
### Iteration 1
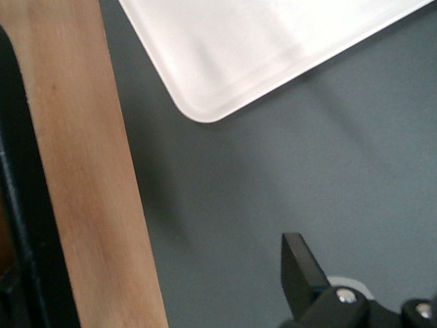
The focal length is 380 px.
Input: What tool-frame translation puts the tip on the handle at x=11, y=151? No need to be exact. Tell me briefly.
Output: 44 millimeters to the left, 46 millimeters up and 37 millimeters back in the gripper frame.

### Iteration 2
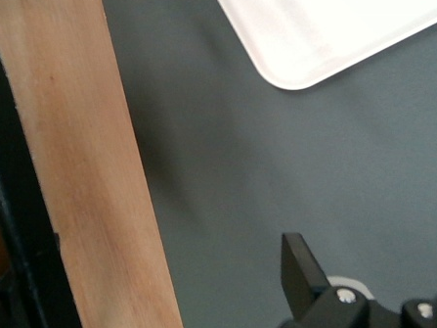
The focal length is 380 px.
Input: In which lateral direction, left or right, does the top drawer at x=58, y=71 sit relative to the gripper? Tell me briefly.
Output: From what I can see, left.

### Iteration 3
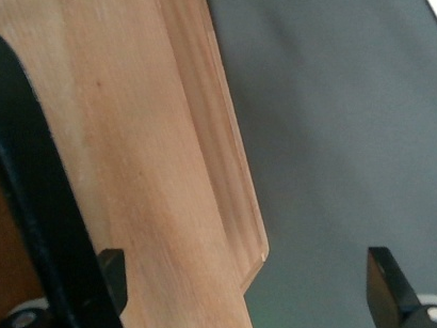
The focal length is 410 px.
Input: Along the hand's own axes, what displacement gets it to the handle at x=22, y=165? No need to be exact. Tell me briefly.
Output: Shift 42 millimeters to the left, 51 millimeters up and 63 millimeters back.
